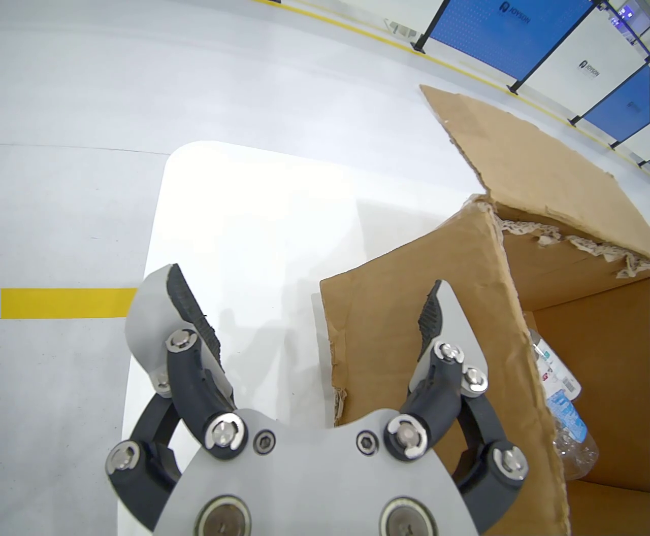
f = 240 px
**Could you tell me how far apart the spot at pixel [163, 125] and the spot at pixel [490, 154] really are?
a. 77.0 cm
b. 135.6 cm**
b

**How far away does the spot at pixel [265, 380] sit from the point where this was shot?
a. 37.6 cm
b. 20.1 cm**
b

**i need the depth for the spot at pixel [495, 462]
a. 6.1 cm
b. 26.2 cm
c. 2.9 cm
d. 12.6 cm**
a

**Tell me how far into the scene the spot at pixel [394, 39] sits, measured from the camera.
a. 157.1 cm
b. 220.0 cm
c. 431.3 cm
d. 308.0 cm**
b

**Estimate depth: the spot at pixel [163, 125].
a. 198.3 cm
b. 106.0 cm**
b

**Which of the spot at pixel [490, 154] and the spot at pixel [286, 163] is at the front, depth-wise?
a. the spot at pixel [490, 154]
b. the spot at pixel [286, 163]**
a

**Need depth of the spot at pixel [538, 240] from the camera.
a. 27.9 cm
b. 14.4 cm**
b

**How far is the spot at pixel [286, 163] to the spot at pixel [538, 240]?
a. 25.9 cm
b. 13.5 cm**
a

